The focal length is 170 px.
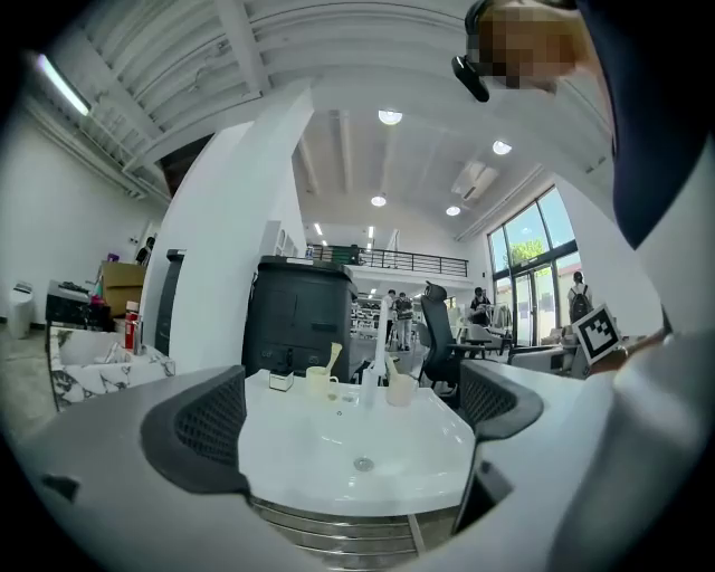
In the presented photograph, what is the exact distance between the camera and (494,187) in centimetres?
418.2

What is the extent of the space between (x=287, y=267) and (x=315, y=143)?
5620 mm

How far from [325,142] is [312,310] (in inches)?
225.30

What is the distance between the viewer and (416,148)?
13.015 feet

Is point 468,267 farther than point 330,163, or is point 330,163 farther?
point 468,267

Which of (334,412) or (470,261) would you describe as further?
(470,261)

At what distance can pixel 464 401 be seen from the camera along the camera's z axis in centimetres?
8.7

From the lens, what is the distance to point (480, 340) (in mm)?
1337

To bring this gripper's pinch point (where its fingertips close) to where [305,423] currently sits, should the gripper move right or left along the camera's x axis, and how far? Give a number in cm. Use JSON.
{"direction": "left", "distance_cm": 14.5}

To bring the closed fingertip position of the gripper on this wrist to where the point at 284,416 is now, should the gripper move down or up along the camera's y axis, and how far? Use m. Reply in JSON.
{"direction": "down", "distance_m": 0.300}

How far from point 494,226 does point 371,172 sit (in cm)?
487.8

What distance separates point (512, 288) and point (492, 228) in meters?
2.376

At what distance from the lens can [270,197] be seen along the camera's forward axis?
77.2 centimetres

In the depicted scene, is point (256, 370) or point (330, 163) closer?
point (256, 370)

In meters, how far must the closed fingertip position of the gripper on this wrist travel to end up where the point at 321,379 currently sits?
0.481

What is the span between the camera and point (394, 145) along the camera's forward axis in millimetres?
4029

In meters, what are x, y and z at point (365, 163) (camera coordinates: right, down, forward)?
(0.224, -4.056, 4.920)

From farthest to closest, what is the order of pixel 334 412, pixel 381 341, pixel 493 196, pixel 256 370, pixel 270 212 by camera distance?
pixel 493 196 → pixel 270 212 → pixel 256 370 → pixel 381 341 → pixel 334 412

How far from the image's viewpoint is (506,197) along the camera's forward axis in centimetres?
374.4

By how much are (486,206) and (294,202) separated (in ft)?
19.736

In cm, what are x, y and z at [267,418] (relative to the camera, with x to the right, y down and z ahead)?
(-23.5, 34.4, 33.5)

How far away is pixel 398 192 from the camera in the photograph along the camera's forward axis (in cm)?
578.7

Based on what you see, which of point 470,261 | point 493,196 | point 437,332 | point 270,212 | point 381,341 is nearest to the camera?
point 381,341

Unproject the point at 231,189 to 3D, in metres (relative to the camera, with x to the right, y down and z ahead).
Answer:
(-0.530, -0.399, 0.548)

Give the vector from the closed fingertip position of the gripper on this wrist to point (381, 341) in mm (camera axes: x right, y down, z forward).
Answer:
(67, 136, 437)

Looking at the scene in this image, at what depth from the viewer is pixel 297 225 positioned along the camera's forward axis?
2989mm

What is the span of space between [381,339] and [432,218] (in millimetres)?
7245
